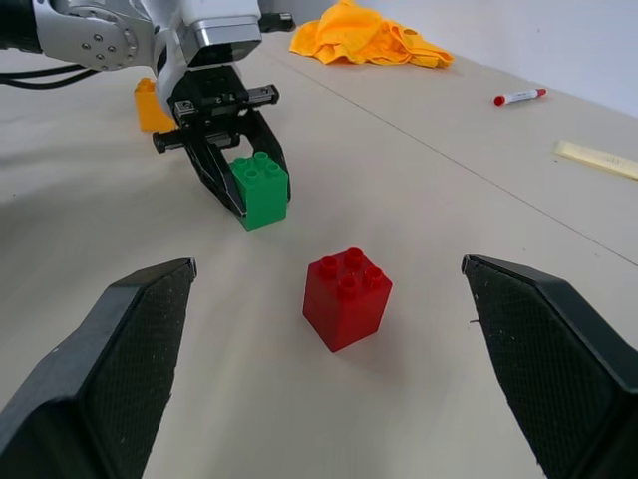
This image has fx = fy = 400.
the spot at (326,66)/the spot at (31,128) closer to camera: the spot at (31,128)
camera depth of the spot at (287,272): 240 millimeters
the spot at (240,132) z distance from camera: 304 millimeters
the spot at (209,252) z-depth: 248 millimeters
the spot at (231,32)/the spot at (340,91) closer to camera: the spot at (231,32)
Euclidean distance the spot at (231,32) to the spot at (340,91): 329 millimeters
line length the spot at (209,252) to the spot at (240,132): 108 millimeters
